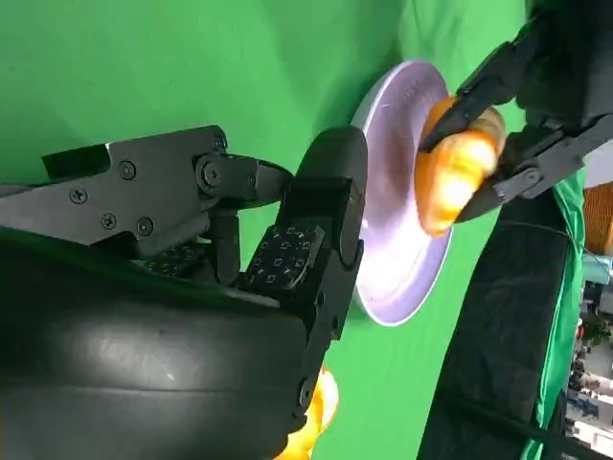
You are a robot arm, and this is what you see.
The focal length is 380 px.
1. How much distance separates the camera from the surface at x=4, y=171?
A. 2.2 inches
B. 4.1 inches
B
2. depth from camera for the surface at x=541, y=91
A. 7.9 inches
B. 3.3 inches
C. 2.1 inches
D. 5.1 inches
A
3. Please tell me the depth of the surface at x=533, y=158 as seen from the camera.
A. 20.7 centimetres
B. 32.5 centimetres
A
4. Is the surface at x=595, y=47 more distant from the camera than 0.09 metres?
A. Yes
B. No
A
